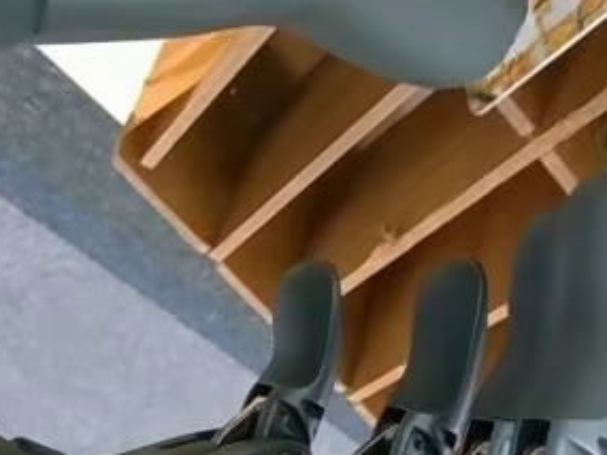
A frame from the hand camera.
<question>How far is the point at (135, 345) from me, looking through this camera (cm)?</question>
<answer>I'd estimate 198.5 cm.</answer>
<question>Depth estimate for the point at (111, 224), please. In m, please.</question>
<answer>Roughly 1.714 m from the viewpoint.</answer>
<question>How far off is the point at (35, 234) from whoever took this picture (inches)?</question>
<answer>Maybe 70.5 in.</answer>
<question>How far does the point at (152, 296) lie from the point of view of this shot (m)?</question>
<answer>Estimated at 1.843 m.</answer>
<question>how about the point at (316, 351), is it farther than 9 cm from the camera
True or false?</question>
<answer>True.</answer>
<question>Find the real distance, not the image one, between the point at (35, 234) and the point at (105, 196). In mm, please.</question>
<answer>Straight line: 199 mm.</answer>
